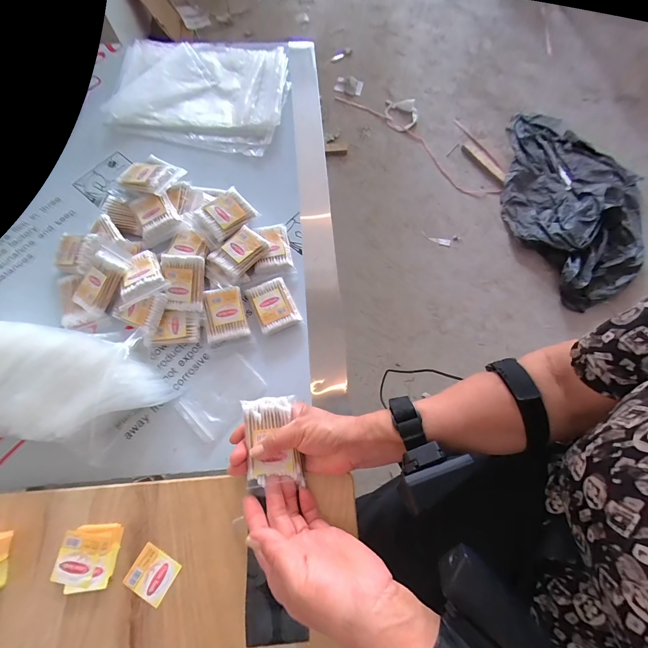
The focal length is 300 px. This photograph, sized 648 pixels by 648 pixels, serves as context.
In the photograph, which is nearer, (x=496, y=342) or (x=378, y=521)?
(x=378, y=521)

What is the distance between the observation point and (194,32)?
51.72 inches

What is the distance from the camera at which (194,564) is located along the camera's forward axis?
0.299 m

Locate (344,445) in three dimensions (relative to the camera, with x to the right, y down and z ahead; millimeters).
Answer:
(21, 121, 298)

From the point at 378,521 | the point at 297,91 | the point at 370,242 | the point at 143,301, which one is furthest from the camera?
the point at 370,242

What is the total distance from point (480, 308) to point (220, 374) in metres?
0.843

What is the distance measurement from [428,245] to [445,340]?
1.108 feet

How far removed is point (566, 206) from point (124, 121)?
4.220 feet

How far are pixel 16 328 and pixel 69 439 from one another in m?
0.152

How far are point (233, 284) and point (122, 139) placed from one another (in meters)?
0.356

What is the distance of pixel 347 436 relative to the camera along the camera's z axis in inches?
11.75

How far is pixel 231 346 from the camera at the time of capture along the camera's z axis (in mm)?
425

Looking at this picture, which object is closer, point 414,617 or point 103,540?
point 414,617

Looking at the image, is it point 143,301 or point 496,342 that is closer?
point 143,301

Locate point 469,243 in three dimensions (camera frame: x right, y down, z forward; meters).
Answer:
(0.500, -0.274, 1.025)

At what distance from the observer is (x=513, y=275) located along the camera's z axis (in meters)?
0.950

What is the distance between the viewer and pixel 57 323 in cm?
42.4

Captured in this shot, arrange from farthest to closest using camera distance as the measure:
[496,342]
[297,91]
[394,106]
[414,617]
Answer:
[394,106], [496,342], [297,91], [414,617]

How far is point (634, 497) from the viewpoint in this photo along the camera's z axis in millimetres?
158

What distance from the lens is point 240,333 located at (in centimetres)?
41.9

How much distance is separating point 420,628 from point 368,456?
125 millimetres

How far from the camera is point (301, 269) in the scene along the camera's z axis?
46.5 cm

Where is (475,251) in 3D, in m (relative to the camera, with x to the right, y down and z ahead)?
(0.511, -0.241, 1.003)
